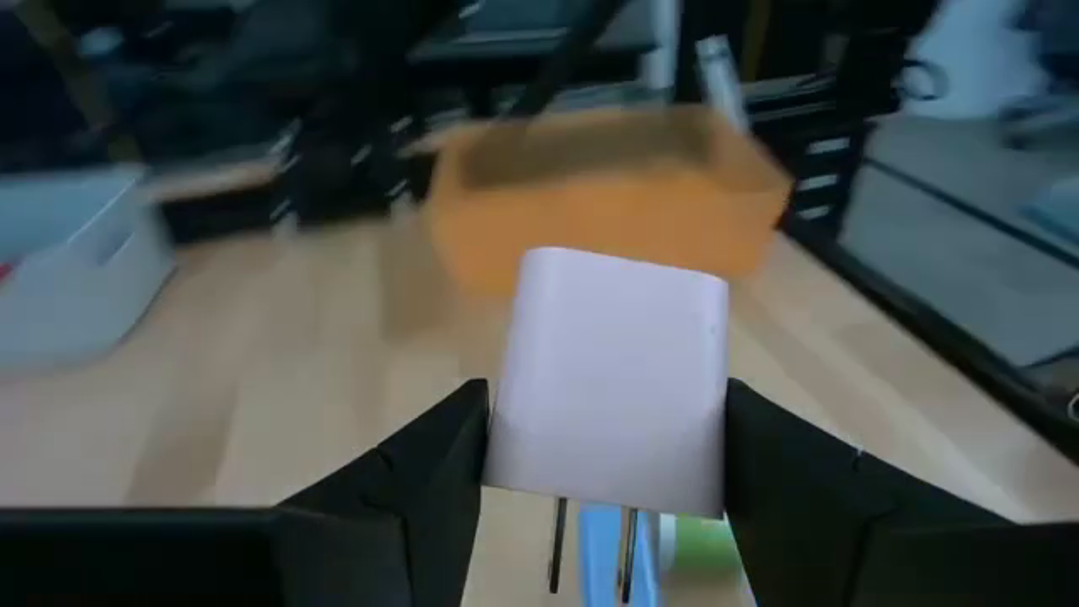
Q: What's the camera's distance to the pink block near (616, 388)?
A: 94 millimetres
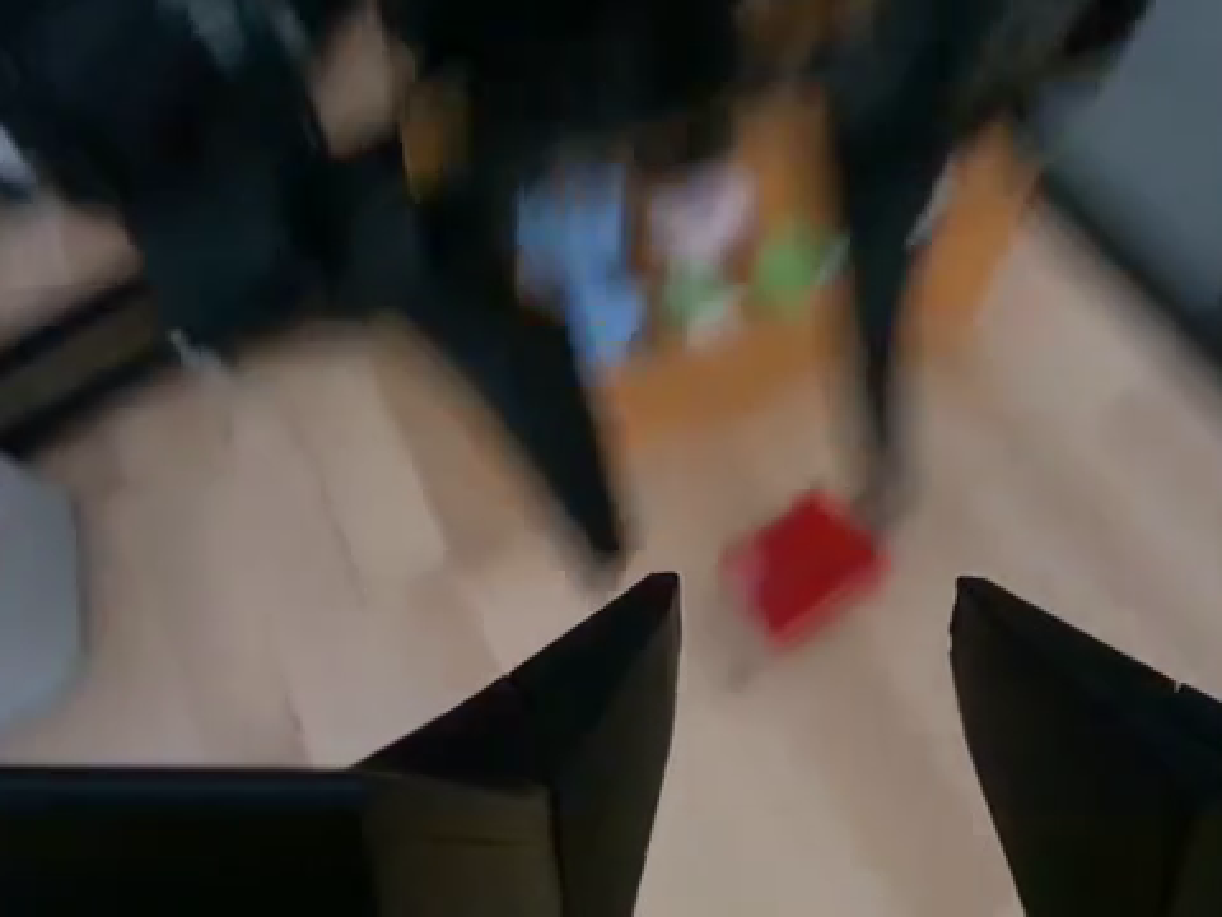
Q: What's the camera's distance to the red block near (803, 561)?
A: 330 millimetres
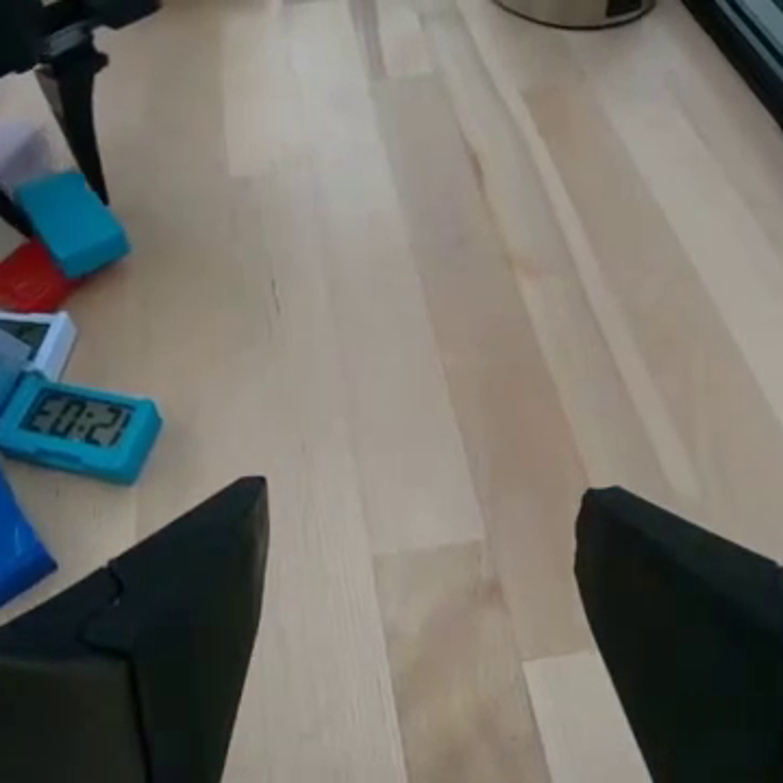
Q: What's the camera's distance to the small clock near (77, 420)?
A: 304 millimetres
